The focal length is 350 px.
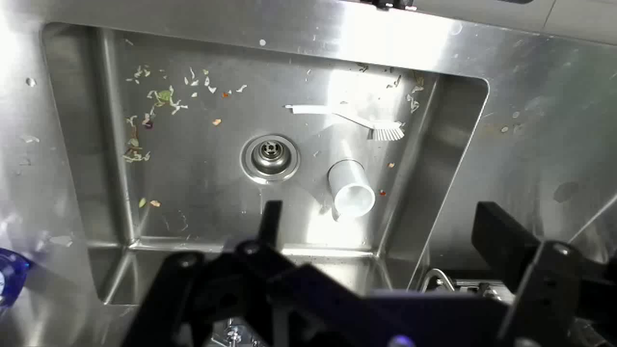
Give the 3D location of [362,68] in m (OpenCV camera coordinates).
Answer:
(0.099, -0.206, 0.682)

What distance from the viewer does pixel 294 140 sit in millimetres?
746

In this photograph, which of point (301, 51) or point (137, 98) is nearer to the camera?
point (301, 51)

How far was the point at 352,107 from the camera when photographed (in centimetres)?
72.2

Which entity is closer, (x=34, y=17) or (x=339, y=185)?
(x=34, y=17)

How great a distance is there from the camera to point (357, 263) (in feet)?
3.064

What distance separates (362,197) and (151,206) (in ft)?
1.515

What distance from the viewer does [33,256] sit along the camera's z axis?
24.16 inches

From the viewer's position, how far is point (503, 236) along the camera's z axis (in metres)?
0.134

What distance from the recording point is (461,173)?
713 mm

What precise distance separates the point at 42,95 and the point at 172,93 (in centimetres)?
21.2

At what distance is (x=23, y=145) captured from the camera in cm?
51.1

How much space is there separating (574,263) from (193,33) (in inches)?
18.61

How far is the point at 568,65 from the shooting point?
565mm

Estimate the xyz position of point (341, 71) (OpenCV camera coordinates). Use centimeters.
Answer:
(5.8, -20.0, 68.0)

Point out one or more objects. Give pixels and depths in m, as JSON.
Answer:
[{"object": "brush", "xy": [313, 110], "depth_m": 0.713}]

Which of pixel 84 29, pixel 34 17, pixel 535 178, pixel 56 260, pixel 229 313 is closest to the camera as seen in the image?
pixel 229 313

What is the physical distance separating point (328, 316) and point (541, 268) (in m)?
0.063
